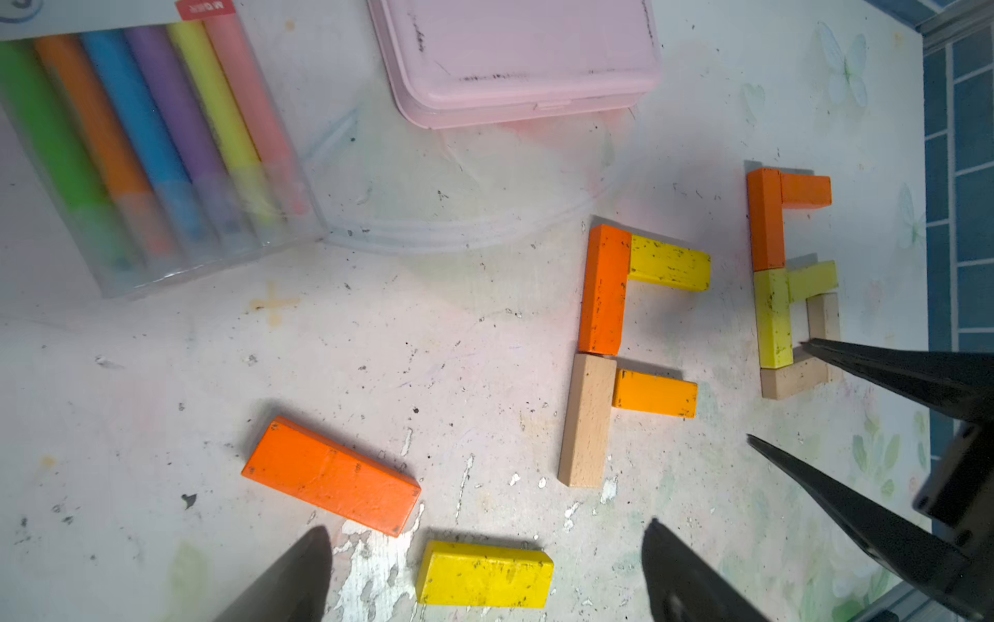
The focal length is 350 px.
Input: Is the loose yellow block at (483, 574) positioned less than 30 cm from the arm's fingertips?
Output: yes
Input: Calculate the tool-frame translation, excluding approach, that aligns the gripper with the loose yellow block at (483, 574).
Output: You'd move 0.2 cm to the left and 13.8 cm down.
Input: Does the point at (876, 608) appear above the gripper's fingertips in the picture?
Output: No.
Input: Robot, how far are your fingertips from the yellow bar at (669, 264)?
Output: 25.4 cm from the fingertips.
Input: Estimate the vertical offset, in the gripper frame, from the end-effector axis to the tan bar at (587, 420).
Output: The up/down offset of the tan bar at (587, 420) from the tool axis, in the end effector's frame, is 7.7 cm down.
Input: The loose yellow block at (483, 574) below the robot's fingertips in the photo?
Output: Yes.
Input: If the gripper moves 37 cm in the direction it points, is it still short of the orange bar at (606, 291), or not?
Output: no
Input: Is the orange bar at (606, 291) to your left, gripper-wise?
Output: no
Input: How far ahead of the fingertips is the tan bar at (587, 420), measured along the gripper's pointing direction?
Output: Something like 13.2 cm.
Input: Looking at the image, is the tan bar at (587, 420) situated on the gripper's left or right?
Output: I'd say right.
